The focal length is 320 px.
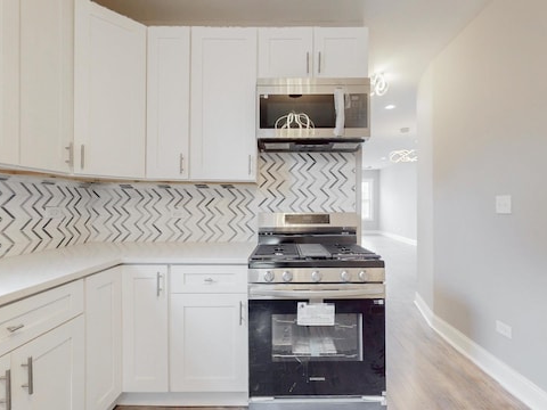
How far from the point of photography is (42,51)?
1.66 m

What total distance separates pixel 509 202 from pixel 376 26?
1.75 m

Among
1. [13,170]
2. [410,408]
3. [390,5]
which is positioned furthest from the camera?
[390,5]

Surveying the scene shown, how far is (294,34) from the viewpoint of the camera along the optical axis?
2205 mm

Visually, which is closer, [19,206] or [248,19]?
[19,206]

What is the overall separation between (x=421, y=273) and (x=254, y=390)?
263cm

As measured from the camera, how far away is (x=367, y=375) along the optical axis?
1.75 m

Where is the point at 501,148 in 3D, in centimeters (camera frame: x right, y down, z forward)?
(161, -40, 221)

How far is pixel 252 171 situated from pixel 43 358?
1.45 m

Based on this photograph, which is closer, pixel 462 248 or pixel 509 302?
pixel 509 302

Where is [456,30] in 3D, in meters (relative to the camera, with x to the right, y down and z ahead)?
(1.57, -1.50, 2.70)

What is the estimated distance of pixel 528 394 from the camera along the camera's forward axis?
1.91 meters

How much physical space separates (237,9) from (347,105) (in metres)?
1.25

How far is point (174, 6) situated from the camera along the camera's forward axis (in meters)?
2.46

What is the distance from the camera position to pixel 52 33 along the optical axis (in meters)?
1.73

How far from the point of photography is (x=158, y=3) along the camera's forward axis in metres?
2.45

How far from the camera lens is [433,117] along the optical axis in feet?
10.6

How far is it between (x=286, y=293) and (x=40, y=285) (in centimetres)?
111

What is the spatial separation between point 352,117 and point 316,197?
680mm

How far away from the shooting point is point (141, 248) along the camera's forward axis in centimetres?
219

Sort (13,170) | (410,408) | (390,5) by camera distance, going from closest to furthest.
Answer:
(13,170) → (410,408) → (390,5)

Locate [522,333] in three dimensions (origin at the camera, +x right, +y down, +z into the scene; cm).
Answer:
(159, 82, 199)

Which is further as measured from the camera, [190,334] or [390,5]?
[390,5]
